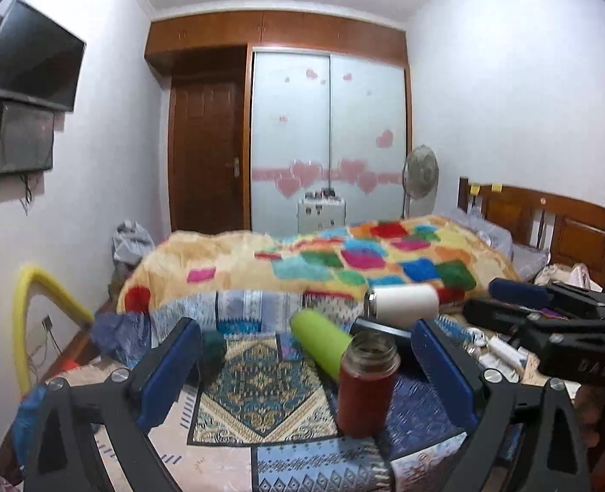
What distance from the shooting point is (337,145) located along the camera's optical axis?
2.195 meters

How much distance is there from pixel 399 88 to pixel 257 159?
152.6 cm

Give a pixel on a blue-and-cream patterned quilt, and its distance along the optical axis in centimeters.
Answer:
(264, 381), 35.0 centimeters

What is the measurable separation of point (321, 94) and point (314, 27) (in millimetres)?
722

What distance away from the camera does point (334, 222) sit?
1.964 meters

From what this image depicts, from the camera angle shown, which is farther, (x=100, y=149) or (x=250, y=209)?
(x=250, y=209)

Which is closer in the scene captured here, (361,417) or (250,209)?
(361,417)

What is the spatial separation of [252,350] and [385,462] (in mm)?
291

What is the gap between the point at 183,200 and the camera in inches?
105.79

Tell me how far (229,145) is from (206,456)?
2806 millimetres

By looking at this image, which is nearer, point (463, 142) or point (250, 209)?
point (463, 142)

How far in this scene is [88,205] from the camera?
1231 millimetres

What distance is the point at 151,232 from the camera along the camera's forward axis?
2.330 m

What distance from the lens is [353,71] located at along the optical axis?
6.618 ft

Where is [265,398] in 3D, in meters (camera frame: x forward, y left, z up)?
(0.315, 0.051, -0.208)

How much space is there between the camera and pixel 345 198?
2.321 m

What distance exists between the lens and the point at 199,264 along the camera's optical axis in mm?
806

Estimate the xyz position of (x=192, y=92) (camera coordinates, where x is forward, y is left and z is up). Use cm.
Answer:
(237.9, 122.4, 169.5)
